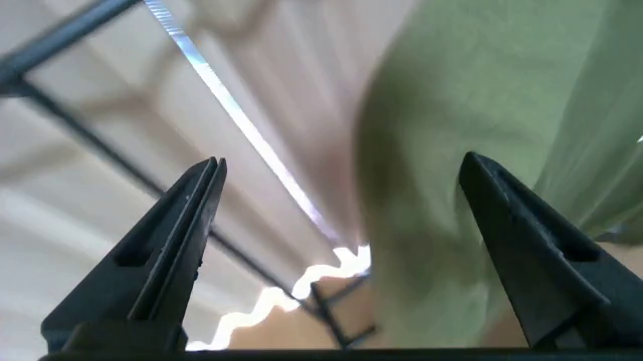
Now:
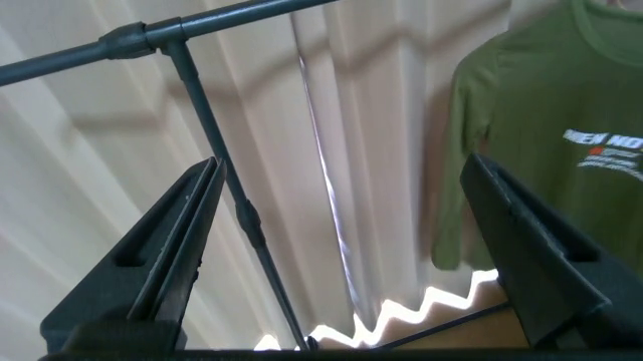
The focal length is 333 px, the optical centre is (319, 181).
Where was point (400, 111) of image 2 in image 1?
[303, 60]
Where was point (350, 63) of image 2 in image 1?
[236, 26]
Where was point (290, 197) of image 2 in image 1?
[232, 172]
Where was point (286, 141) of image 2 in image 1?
[203, 125]
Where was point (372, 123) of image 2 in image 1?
[282, 79]
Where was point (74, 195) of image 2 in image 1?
[16, 242]
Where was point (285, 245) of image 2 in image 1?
[248, 215]
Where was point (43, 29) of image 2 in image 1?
out of view
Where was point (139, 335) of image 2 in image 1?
on the gripper
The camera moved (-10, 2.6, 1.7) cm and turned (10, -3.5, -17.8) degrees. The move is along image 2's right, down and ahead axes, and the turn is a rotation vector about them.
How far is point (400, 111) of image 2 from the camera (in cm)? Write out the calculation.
In image 1: (303, 60)
Lens distortion: small
With the camera's turn undone = (303, 60) rotated by (-10, 3.5, 17.8) degrees = (351, 125)
Disparity in x = 351 - 400 = -49 px
Pixels from centre = 351 - 319 = 32 px
Depth = (focal length * move right - pixels from centre * move ahead) / disparity = (333 * (-10) - 32 * 1.7) / (-49) = (-3330 - 54.4) / (-49) = -3384.4 / (-49) = 69.1 cm
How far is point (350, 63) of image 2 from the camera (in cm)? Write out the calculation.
In image 1: (236, 26)
Lens distortion: small
With the camera's turn undone = (236, 26) rotated by (-10, 3.5, 17.8) degrees = (300, 79)
Disparity in x = 300 - 350 = -50 px
Pixels from centre = 300 - 319 = -19 px
Depth = (focal length * move right - pixels from centre * move ahead) / disparity = (333 * (-10) - (-19) * 1.7) / (-50) = (-3330 - (-32.3)) / (-50) = -3297.7 / (-50) = 66.0 cm
